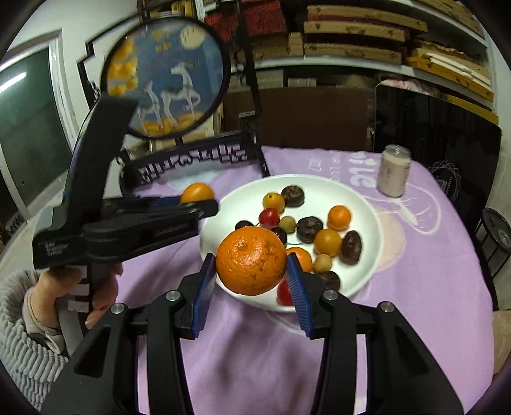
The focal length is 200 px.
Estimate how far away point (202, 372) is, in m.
0.148
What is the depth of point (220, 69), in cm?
33.4
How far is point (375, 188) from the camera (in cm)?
35.2
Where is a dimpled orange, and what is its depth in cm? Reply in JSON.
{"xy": [251, 260], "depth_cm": 10.7}
